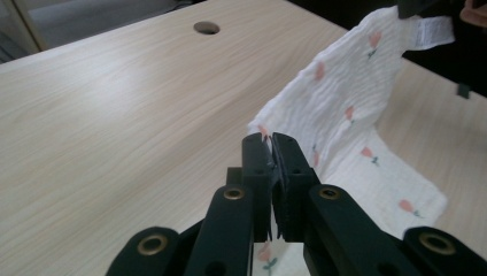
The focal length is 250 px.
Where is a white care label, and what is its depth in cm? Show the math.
Pixel: (435, 27)
Opposite edges: (416, 35), (452, 30)
Size in pixels = sqrt((452 - 416)^2 + (35 - 30)^2) = 36 px
Real size: about 3.7 cm
Depth = focal length * real size / size in pixels = 250 * 3.7 / 36 = 25.7 cm
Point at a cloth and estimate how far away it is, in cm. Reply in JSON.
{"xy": [401, 197], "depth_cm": 29.1}
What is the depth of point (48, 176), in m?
0.246
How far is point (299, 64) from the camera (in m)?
0.431
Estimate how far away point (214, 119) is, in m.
0.325
